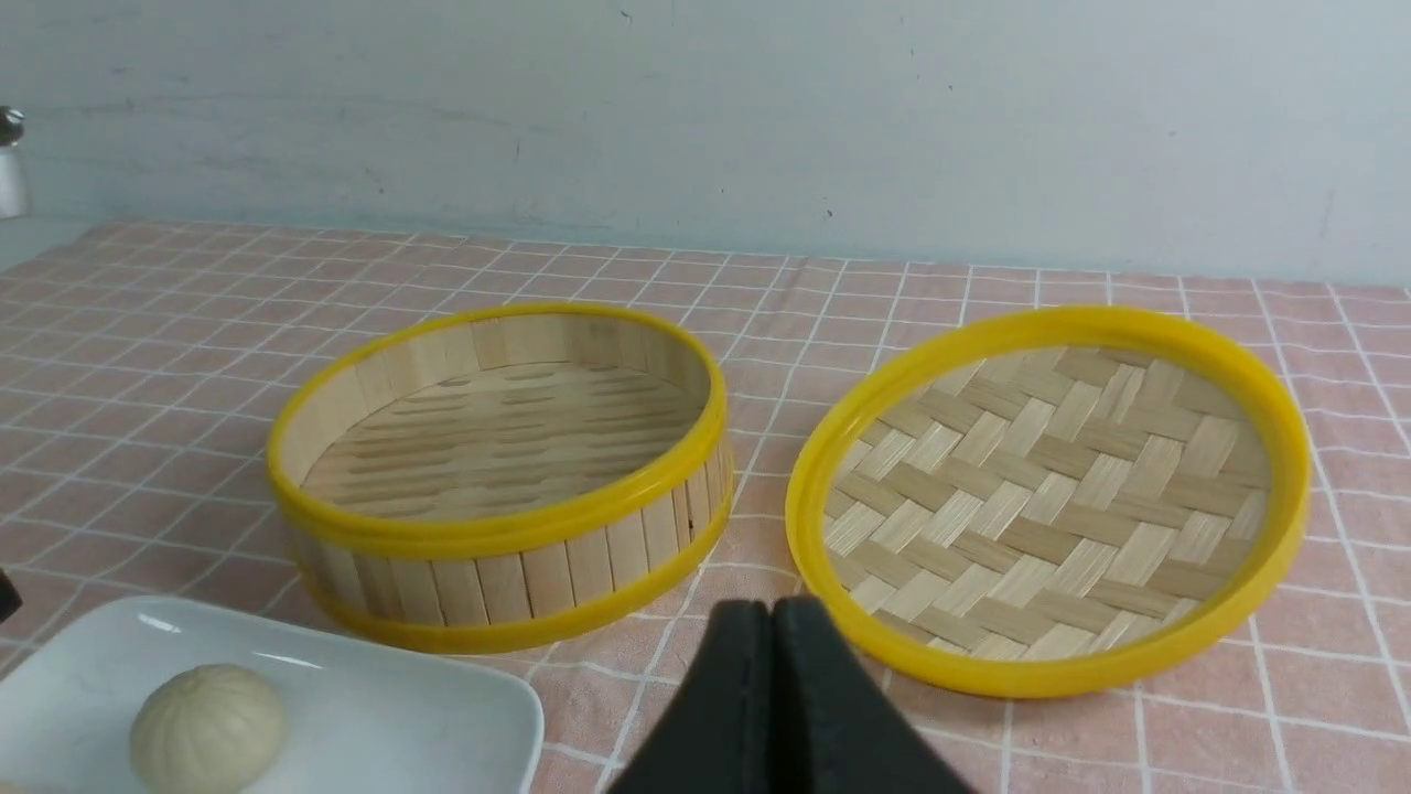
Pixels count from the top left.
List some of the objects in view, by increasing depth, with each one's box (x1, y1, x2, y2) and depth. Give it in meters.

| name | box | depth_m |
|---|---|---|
| beige round bun | [129, 664, 287, 794] | 0.364 |
| white tray | [0, 597, 543, 794] | 0.403 |
| bamboo steamer basket | [786, 307, 1311, 698] | 0.461 |
| bamboo steamer basket | [268, 304, 734, 653] | 0.508 |

